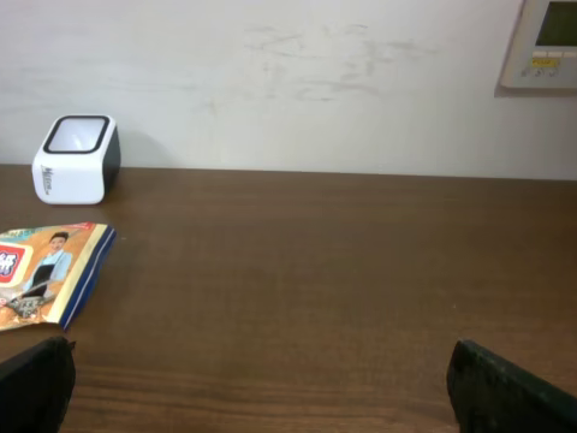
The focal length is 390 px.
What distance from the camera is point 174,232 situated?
45.4 cm

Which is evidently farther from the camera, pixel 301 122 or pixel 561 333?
pixel 301 122

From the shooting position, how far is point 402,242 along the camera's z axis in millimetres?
466

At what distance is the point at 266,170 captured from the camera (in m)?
0.637

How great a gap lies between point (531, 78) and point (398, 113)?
18.6 cm

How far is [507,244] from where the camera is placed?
475mm

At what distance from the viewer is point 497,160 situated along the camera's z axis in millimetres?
643

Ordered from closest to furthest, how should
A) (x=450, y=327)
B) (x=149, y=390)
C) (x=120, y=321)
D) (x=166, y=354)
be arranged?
(x=149, y=390) < (x=166, y=354) < (x=120, y=321) < (x=450, y=327)

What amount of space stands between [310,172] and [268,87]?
0.150 meters

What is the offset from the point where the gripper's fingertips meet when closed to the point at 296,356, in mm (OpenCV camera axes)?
(13, 75, 213)

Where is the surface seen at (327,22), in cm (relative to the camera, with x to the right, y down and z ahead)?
(5.2, -26.3, 53.1)

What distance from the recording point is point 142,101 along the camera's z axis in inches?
22.53

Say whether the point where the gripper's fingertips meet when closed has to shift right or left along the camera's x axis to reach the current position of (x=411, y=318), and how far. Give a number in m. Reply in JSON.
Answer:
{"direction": "right", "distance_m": 0.116}

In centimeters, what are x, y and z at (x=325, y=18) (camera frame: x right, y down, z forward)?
(4.9, -26.7, 52.8)

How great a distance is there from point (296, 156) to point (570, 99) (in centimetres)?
40.9

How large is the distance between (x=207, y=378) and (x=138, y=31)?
47.1 cm

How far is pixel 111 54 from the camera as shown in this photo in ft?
1.762

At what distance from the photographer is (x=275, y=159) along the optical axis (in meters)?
0.629

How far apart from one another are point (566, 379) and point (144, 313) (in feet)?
1.114

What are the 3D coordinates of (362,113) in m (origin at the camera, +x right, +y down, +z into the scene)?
(0.110, -0.155, 0.597)

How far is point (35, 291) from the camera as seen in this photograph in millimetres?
313

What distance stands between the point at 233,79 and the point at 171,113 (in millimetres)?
110

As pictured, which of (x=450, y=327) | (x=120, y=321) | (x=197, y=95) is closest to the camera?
(x=120, y=321)

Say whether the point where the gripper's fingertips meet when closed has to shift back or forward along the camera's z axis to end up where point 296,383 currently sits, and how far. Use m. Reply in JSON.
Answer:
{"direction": "forward", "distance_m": 0.192}

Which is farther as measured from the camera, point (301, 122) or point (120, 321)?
point (301, 122)

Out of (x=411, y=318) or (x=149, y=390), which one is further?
(x=411, y=318)

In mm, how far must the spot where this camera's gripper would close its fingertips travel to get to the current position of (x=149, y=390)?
217
